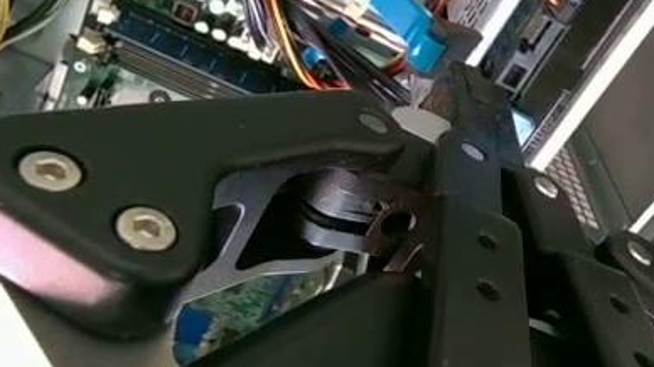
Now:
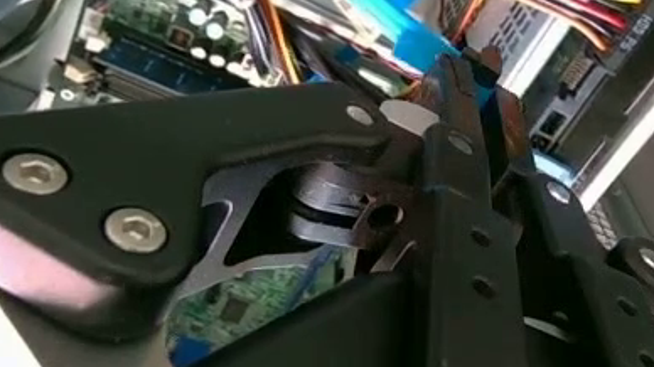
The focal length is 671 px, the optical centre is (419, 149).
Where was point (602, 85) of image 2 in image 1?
[559, 39]
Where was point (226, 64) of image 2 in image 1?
[227, 38]
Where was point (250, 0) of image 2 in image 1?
out of view
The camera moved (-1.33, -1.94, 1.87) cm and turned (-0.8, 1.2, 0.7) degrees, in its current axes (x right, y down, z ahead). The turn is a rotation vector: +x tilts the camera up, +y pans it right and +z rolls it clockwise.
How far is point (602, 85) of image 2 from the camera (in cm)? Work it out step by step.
Same point in image 1: (559, 39)
Lens distortion: small
Corrected for the turn = (559, 39) rotated by (0.8, -1.2, -0.7) degrees = (543, 28)
Shift in x = 543 − 602 = -59 px
Pixels from centre = 543 − 419 = 124 px
Depth = (focal length × move right − pixels from centre × move ahead) ÷ shift = (671 × (-1.33) − 124 × 1.87) ÷ (-59) = (-892.43 − 231.88) ÷ (-59) = -1124.31 ÷ (-59) = 19.1 cm
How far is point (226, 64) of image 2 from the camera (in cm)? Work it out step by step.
Same point in image 1: (227, 38)
Lens distortion: small
Corrected for the turn = (227, 38) rotated by (0.8, -1.2, -0.7) degrees = (210, 30)
Shift in y = 30 − 64 = -34 px
Pixels from centre = 30 − 149 = -119 px
Depth = (focal length × move down − pixels from centre × move ahead) ÷ shift = (671 × (-1.94) − (-119) × 1.87) ÷ (-34) = (-1301.74 − (-222.53)) ÷ (-34) = -1079.21 ÷ (-34) = 31.7 cm
